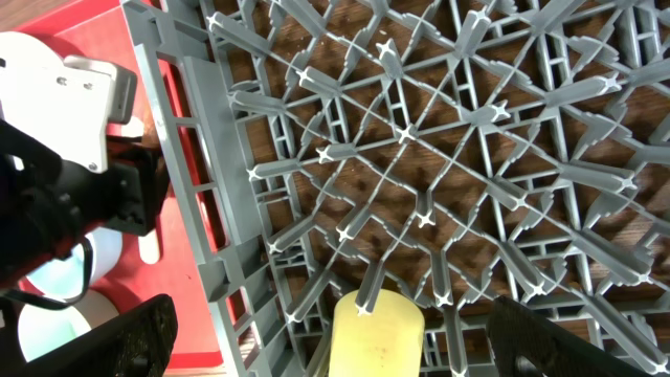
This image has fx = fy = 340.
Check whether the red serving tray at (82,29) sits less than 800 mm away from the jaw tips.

Yes.

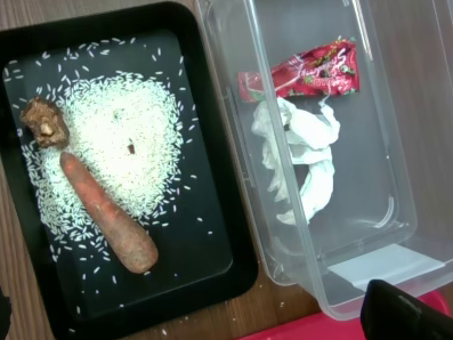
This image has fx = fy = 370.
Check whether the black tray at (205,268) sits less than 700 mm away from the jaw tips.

Yes.

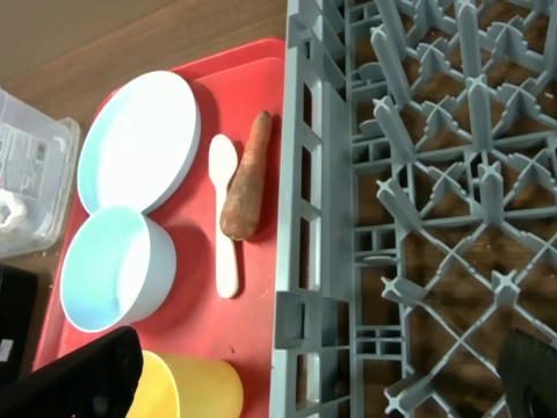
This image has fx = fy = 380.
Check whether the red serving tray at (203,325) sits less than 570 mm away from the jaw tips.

Yes.

